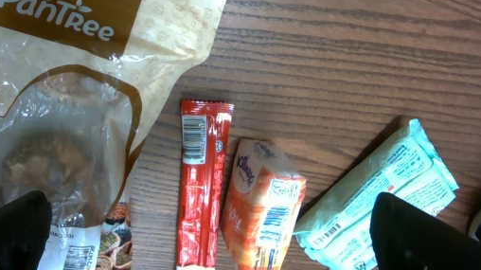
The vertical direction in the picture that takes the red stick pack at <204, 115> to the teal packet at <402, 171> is down.
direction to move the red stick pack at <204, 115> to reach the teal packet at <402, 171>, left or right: right
